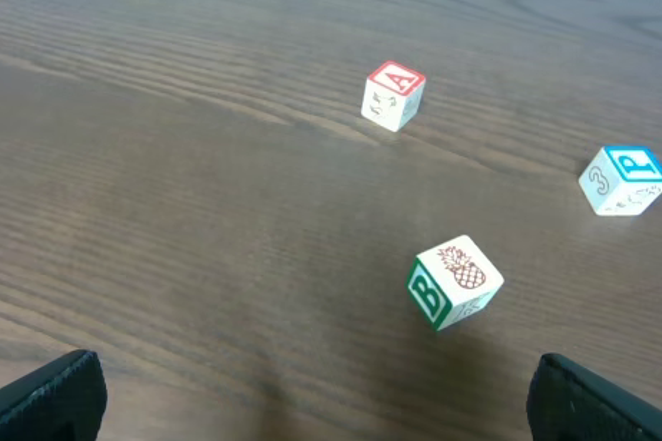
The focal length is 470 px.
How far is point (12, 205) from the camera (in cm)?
25.9
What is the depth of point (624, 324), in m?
0.237
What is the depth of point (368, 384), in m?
0.210
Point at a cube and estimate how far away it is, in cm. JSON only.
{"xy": [454, 278], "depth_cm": 21.1}
